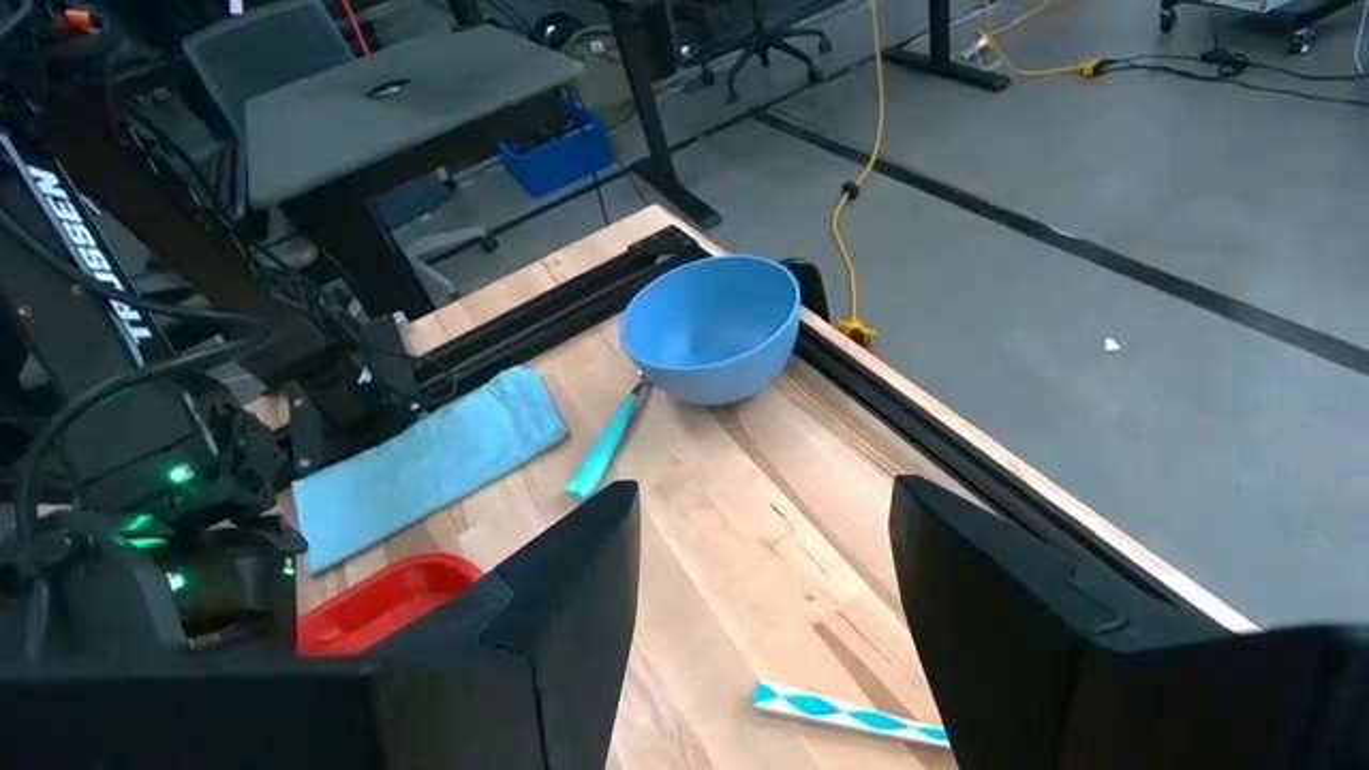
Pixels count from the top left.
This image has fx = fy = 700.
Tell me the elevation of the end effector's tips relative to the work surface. 31.1 cm
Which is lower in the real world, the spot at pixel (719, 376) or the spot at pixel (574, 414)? The spot at pixel (574, 414)
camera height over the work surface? 39.9 cm
